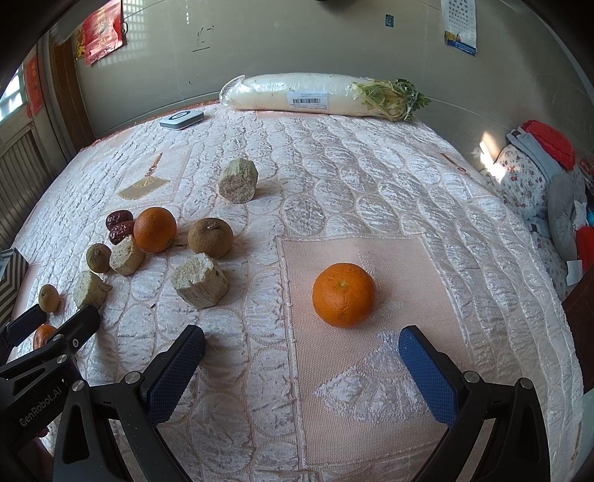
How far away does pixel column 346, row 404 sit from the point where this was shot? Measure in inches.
3.6
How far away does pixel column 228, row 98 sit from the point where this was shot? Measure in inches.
11.7
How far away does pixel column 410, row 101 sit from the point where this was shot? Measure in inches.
10.2
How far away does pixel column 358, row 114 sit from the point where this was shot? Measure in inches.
11.4
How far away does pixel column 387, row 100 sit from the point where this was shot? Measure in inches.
10.1
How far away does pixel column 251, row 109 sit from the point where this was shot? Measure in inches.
12.6
